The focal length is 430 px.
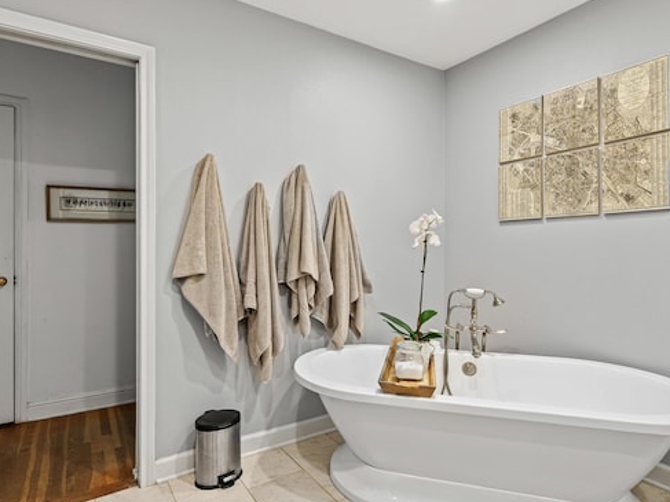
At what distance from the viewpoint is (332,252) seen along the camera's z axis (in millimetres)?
2514

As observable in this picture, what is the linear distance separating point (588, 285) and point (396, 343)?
1082 mm

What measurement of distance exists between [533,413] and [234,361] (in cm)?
137

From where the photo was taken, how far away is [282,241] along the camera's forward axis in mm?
2385

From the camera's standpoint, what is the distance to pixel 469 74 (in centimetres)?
300

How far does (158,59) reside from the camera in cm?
205

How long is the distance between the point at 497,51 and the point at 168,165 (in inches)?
86.0

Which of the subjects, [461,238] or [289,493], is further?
[461,238]

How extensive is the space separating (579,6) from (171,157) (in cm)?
232

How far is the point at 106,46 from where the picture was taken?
6.23 ft

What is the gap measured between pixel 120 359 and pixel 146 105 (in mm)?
1956

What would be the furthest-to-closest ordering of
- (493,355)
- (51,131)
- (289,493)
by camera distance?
(51,131), (493,355), (289,493)

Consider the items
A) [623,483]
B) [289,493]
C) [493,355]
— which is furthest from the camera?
[493,355]

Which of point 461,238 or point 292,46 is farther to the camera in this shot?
point 461,238

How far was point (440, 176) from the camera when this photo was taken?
3.18m

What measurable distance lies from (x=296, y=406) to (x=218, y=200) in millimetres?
1292

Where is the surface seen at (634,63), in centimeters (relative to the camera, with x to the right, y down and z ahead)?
(148, -92, 217)

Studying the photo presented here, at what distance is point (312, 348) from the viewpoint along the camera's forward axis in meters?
2.57

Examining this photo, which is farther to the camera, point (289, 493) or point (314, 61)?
point (314, 61)

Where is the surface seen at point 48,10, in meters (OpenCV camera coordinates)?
(-1.21, -1.02, 1.78)

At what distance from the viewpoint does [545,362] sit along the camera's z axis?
2235 millimetres

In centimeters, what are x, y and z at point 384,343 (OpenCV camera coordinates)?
(33, 62, 288)

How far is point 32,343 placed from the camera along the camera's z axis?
8.98 feet
